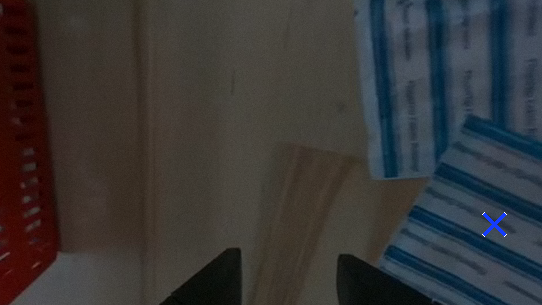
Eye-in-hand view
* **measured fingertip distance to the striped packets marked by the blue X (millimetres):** 67
